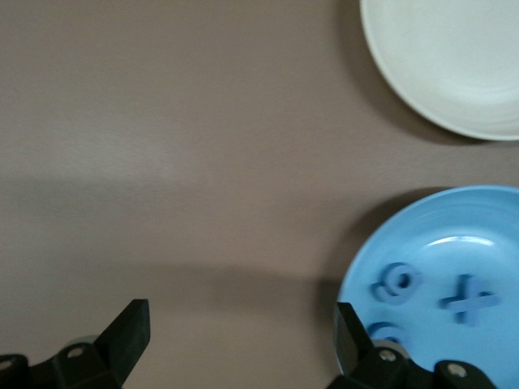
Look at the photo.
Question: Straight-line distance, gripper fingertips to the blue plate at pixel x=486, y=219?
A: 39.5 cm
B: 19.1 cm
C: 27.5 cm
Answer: B

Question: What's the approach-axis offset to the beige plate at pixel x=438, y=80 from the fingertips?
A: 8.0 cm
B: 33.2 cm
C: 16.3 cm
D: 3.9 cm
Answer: A

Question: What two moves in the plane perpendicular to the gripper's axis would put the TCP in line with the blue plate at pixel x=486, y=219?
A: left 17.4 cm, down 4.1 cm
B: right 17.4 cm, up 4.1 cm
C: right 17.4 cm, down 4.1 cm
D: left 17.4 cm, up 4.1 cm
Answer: B

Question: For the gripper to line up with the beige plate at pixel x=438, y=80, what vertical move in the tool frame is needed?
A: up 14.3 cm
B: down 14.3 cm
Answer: A

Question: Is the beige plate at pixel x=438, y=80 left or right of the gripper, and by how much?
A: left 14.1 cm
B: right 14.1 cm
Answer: B

